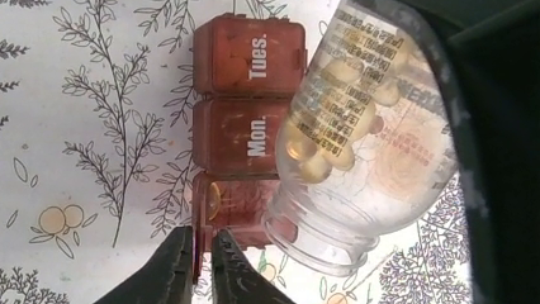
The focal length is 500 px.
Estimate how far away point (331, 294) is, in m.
0.23
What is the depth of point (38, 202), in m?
0.18
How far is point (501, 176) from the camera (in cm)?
4.9
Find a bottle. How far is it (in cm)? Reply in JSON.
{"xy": [364, 142], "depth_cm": 12.6}
